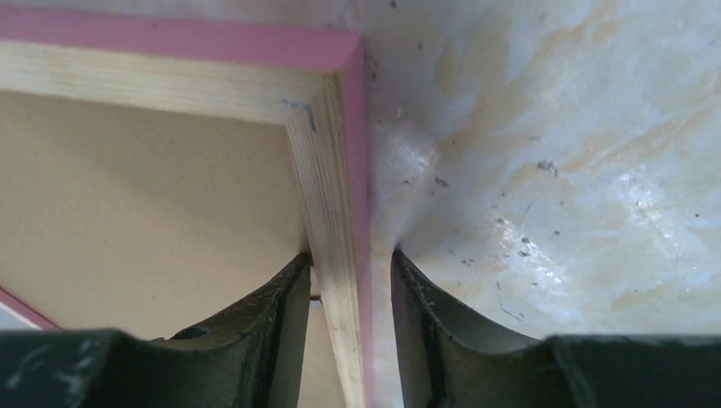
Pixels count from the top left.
**Question:** Tell me whether the spot at pixel [136, 134] is closer to the camera than the spot at pixel [261, 46]. (yes/no)
**Answer:** No.

**Question:** Please determine how far apart the spot at pixel [576, 195] and the spot at pixel [168, 116] are. Report lengths in centimeters.
**Answer:** 12.5

**Question:** Guess how far the spot at pixel [576, 195] is from the lens. Report lengths in centimeters.
**Answer:** 10.5

**Question:** Checking: how far is the spot at pixel [561, 223] from my camera right now, in centimeters?
**Answer:** 11.3

**Question:** the spot at pixel [690, 69] further from lens than the spot at pixel [182, 260]
(yes/no)
**Answer:** No.

